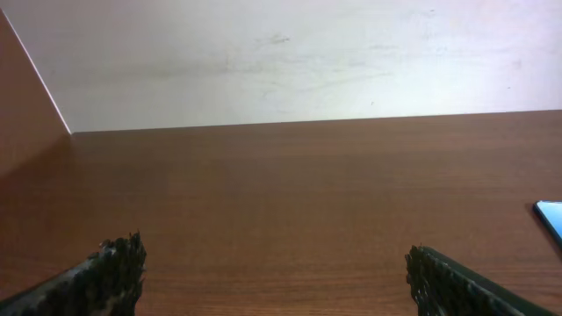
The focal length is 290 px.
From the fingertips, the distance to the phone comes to 389 millimeters.
